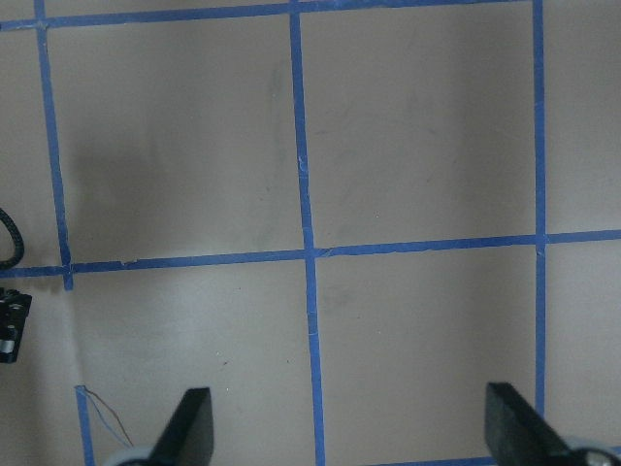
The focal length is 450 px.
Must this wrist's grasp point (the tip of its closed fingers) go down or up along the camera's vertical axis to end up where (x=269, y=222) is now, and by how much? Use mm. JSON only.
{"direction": "up", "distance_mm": 68}

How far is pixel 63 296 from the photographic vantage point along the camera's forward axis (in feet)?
1.505

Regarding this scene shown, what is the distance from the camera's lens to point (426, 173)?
45.1cm

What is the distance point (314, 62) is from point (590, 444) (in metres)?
0.499

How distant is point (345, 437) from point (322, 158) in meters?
0.295

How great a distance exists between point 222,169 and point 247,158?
27 millimetres

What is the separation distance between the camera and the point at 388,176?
1.479 ft

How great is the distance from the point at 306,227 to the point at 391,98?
15.2 centimetres

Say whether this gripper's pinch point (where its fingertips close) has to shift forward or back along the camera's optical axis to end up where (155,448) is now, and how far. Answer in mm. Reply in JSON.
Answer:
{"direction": "back", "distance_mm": 48}

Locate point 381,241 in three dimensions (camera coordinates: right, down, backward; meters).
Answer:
(0.070, 0.008, -0.458)

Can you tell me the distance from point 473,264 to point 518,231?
0.186 ft

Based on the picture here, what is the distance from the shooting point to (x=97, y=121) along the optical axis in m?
0.439

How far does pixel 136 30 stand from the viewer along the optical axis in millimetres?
430

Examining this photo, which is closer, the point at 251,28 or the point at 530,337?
the point at 251,28

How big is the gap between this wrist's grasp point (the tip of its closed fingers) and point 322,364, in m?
0.322

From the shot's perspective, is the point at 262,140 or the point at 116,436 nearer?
the point at 262,140

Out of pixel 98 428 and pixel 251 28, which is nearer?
pixel 251 28

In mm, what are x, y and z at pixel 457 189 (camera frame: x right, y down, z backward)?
(146, -43, -454)

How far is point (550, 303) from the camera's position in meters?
0.469

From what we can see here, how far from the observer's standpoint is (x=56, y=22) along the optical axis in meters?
0.427

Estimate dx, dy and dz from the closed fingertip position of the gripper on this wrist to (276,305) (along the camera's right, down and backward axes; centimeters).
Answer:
(-4.9, 1.7, -30.4)

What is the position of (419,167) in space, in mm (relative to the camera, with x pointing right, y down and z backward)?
(107, -65, -450)

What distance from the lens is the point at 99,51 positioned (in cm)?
43.1

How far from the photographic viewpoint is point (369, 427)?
481mm

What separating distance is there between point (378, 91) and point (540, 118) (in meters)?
0.163
